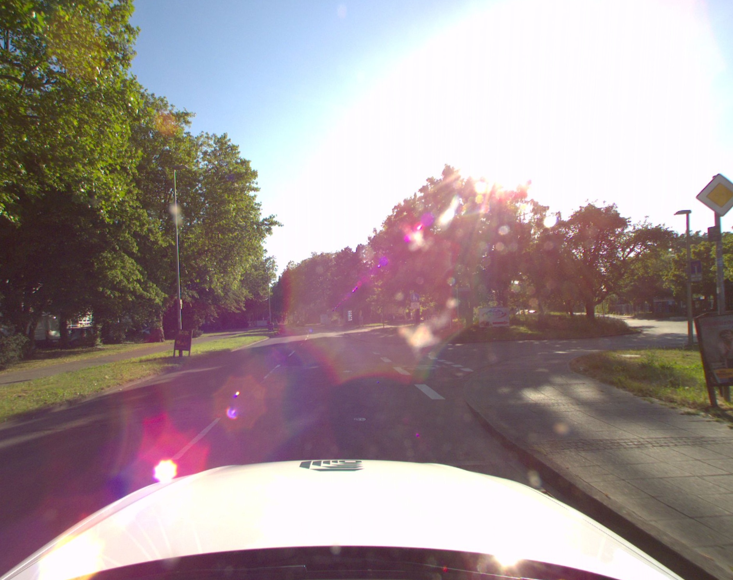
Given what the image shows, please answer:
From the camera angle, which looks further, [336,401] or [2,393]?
[2,393]

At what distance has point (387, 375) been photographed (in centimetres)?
987

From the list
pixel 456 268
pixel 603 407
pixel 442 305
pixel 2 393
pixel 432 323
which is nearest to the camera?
pixel 603 407

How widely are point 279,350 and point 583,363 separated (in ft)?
46.8

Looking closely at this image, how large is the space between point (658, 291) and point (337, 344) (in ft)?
184

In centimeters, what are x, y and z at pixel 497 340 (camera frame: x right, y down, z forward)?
(730, 290, 2239)

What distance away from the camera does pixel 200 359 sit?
1562 centimetres

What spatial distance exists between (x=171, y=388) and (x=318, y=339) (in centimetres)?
2029

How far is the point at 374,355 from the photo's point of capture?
50.6 feet

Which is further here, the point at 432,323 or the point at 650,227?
the point at 650,227

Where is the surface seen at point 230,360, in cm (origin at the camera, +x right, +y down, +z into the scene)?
(-591, 301, 1566)

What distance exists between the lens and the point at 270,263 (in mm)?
71717

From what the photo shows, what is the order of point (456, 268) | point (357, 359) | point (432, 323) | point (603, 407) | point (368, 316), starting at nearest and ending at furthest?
point (603, 407), point (357, 359), point (432, 323), point (456, 268), point (368, 316)

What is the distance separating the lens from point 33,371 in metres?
12.6

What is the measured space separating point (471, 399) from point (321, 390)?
3035 millimetres

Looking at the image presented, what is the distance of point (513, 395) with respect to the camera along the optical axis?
23.5 feet

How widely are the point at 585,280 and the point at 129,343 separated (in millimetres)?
37773

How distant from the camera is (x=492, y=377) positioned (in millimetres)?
9251

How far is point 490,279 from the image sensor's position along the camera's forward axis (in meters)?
26.4

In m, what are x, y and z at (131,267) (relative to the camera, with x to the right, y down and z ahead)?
(-10.78, -1.01, 16.35)

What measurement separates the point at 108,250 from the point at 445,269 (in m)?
21.0

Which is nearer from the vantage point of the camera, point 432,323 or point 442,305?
point 432,323

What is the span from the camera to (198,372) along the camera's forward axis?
11902 millimetres
